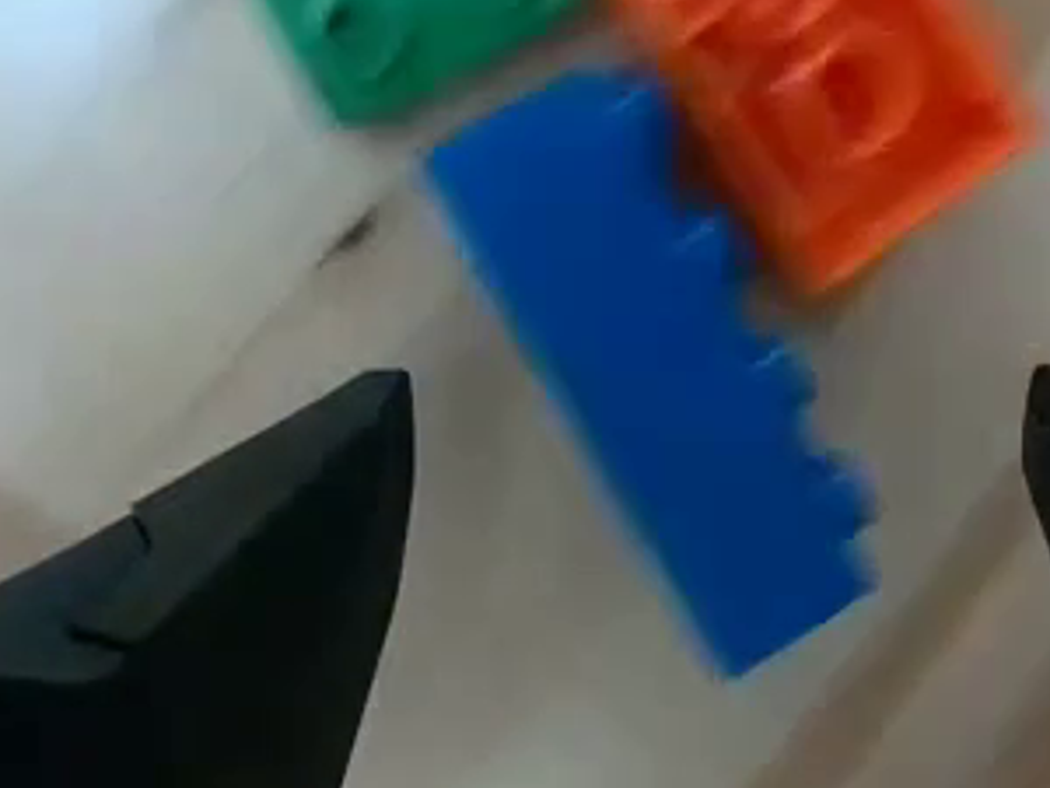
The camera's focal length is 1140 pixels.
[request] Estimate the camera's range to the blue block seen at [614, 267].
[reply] roughly 11.3 cm
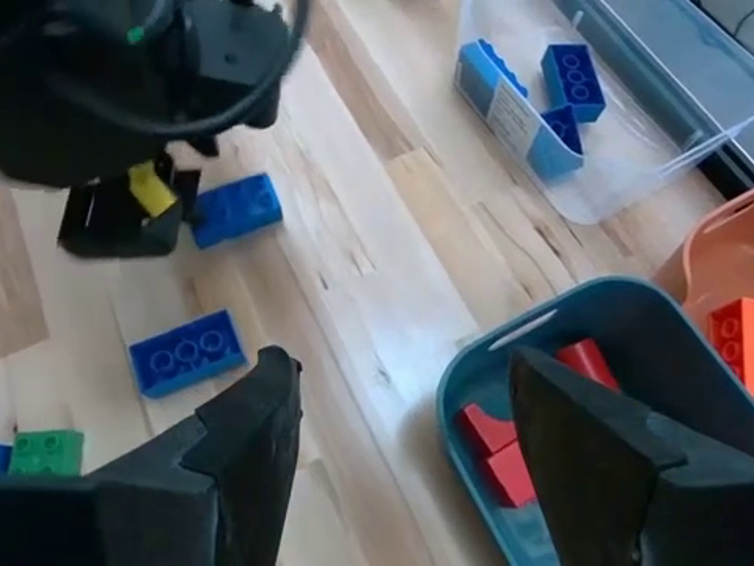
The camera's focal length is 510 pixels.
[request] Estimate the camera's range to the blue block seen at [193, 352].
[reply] roughly 32.0 cm
